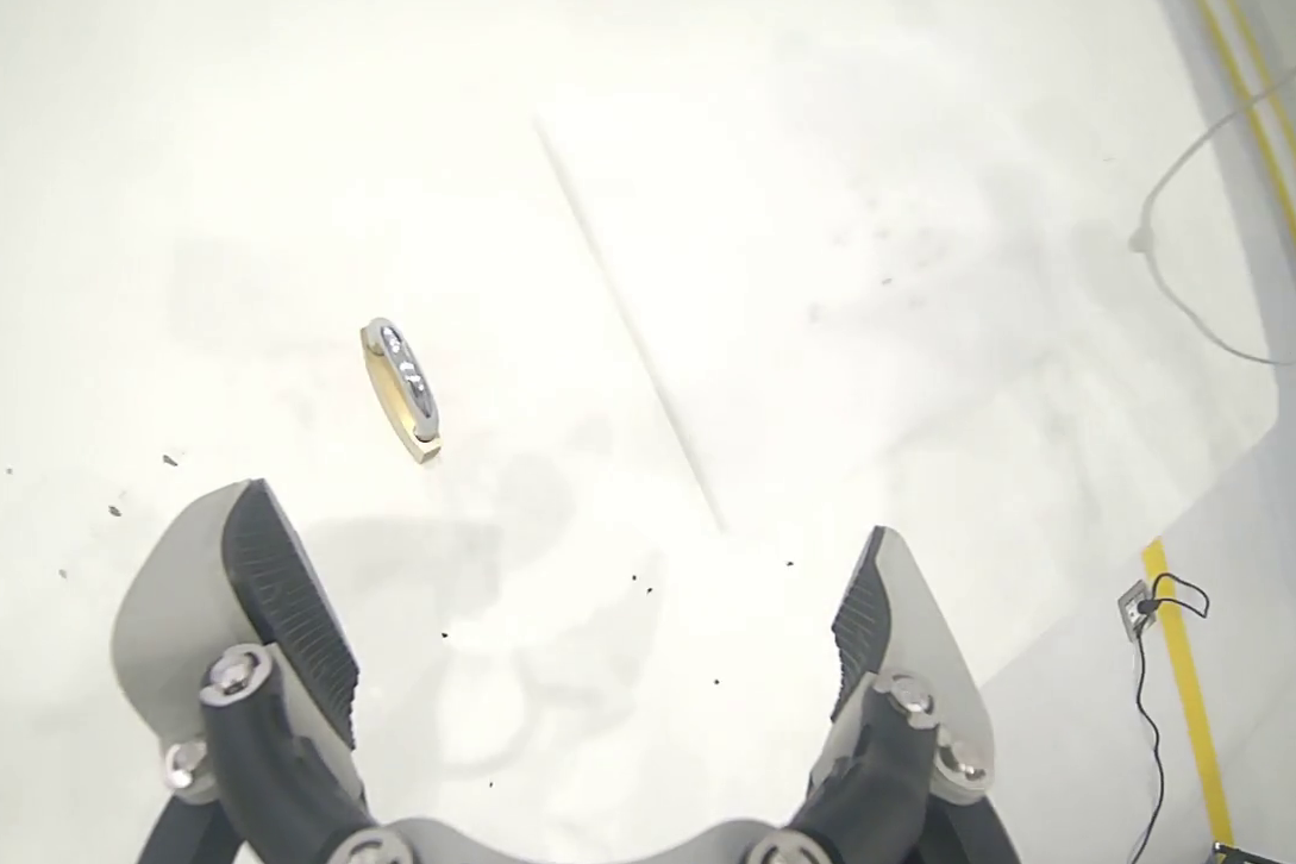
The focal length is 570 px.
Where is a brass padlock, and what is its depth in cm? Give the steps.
Location: (402, 387)
Opposite edges: (371, 321), (433, 457)
Apparent size = sqrt((433 - 371)**2 + (457 - 321)**2) = 149 px
Actual size ~ 5.2 cm
Depth = focal length * actual size / apparent size = 570 * 5.2 / 149 = 19.9 cm
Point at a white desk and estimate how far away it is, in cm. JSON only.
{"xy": [806, 112], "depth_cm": 27.8}
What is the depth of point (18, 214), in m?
0.174
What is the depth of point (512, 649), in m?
0.229
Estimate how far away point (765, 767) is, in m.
0.269
